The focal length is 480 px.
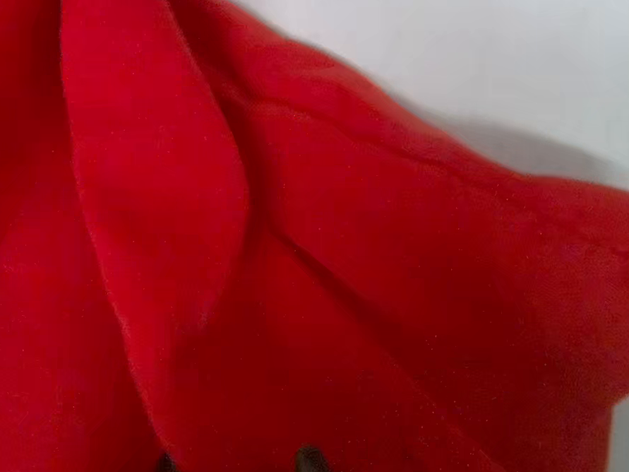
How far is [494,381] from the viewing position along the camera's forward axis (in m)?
0.13

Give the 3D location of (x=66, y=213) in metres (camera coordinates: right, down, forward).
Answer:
(-0.056, -0.005, 0.100)

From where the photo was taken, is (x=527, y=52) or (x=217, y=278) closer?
(x=217, y=278)

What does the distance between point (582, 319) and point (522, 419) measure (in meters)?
0.03

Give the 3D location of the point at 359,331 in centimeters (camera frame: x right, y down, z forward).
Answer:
(1.0, 2.1, 12.0)

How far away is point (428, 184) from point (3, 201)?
0.329 ft

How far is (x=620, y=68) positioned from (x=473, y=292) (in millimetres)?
112

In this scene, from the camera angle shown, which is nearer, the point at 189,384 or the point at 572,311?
the point at 189,384

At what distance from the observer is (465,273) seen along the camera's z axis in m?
0.12

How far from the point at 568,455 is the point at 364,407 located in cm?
5.4

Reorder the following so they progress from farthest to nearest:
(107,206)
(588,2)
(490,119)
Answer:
(588,2) → (490,119) → (107,206)

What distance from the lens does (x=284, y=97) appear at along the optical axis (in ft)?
0.42

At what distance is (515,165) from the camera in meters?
0.16

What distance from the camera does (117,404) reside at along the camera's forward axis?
0.10 metres

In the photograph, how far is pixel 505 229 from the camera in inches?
4.96

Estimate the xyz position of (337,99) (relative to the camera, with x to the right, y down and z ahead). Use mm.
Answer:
(5, -35, 128)

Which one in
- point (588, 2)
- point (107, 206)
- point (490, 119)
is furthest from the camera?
point (588, 2)

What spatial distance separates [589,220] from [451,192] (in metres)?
0.03

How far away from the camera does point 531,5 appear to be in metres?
0.18

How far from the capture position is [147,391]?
0.09 meters

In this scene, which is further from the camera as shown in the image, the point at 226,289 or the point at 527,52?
the point at 527,52

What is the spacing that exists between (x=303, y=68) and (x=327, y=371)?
0.244 feet

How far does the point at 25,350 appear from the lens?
0.308ft
